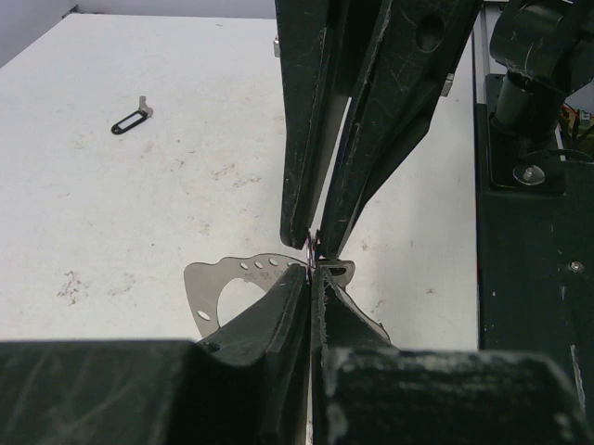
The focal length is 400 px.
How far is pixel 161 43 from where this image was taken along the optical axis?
651 mm

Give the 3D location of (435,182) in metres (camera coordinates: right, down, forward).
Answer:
(0.141, -0.041, 0.400)

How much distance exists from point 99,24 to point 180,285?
1.921 feet

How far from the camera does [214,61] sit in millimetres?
596

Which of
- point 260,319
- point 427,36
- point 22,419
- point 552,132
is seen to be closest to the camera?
point 22,419

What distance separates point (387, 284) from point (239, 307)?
4.98 inches

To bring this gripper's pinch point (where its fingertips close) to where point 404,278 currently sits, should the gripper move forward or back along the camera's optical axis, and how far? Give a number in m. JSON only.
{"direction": "forward", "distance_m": 0.187}

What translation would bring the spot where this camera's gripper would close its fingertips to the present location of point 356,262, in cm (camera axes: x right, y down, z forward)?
(4.8, 1.7, 20.3)

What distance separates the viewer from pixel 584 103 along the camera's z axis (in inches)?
17.86

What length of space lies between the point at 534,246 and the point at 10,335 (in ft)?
1.490

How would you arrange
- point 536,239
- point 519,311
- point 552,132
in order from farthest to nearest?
point 552,132 > point 536,239 > point 519,311

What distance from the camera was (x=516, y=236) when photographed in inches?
13.65

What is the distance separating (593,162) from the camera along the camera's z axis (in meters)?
0.390

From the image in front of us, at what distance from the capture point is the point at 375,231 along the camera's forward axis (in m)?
0.371

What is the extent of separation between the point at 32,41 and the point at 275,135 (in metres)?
0.548

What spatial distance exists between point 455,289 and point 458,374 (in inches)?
12.57

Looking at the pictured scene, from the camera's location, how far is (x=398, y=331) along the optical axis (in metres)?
0.308

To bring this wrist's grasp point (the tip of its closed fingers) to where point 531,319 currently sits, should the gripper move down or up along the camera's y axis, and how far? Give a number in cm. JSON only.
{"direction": "down", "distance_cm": 5.7}

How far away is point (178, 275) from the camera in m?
0.367

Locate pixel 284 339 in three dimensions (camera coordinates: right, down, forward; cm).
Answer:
(-0.2, 2.3, 8.0)

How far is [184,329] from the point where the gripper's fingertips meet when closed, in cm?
21.8

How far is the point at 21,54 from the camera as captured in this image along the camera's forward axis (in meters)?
0.676

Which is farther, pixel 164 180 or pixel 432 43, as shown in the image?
pixel 164 180

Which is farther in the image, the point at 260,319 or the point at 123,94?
the point at 123,94

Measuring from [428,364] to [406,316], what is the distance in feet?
0.986

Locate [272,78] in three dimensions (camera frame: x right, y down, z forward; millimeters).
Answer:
(-33, -196, 552)

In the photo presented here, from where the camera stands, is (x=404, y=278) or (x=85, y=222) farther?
(x=85, y=222)
